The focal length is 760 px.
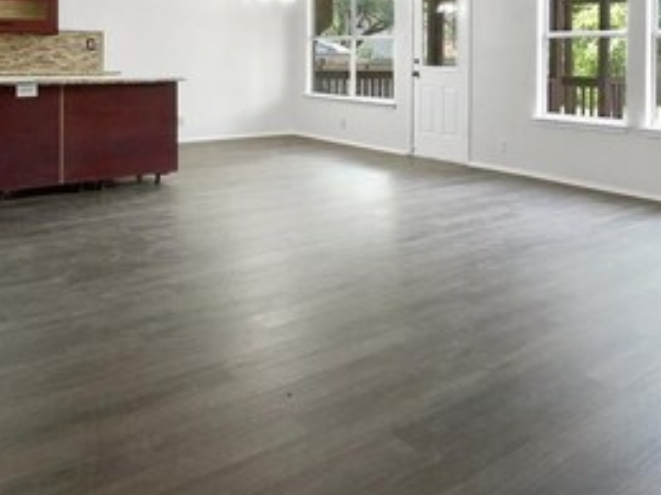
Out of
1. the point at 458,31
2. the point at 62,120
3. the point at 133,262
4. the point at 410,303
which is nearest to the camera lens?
the point at 410,303

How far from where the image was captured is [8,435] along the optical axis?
2526 mm

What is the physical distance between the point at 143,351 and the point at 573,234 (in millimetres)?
2929

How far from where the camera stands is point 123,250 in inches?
187

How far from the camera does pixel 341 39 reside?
9731mm

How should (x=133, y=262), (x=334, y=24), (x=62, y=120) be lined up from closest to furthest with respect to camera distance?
(x=133, y=262)
(x=62, y=120)
(x=334, y=24)

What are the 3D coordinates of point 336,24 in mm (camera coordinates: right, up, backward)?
(111, 2985, -9797)

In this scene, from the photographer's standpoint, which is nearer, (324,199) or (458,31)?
(324,199)

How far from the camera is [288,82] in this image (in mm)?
10657

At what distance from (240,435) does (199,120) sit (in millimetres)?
7985

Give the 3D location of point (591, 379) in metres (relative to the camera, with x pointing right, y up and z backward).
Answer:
(0.95, -0.47, -2.72)

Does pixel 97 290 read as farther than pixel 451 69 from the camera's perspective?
No

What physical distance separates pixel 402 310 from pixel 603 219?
97.1 inches

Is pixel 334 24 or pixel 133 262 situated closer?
pixel 133 262

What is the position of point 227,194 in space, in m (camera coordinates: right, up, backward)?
(-0.83, 0.48, -6.50)

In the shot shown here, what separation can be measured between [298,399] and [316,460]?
408 mm

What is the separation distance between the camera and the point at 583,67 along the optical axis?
6.52 meters

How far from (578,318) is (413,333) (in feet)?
2.50

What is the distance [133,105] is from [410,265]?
3597 millimetres

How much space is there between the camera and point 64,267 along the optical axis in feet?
14.4

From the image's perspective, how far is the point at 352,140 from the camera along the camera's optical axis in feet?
31.7

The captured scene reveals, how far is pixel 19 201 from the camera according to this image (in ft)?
20.7

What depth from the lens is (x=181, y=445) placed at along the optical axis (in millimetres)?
2415
